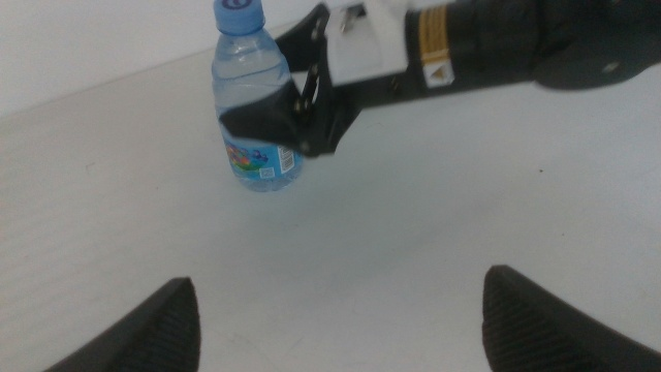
The blue cap at 244,16: left or right of the hand?
left

Give the horizontal offset in the image from the fingertips to the bottle at 249,67.
5.9 cm to the left

